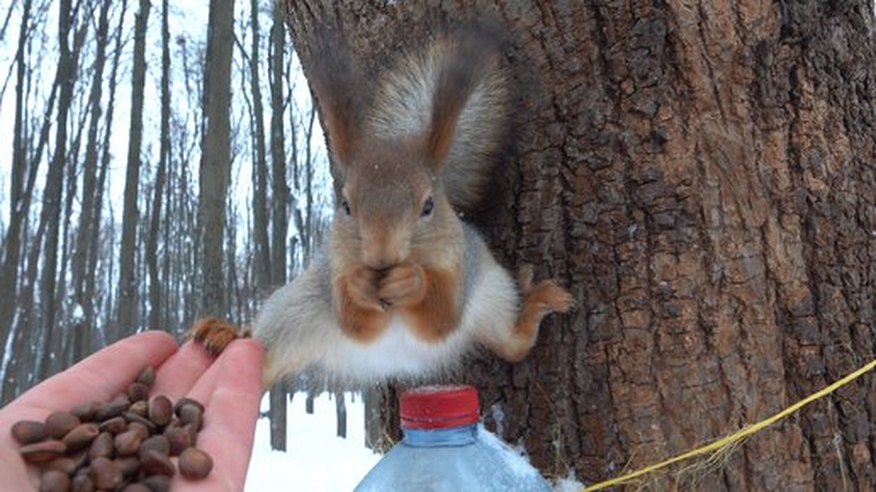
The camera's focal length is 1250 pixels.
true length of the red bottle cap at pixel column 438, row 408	0.031 metres
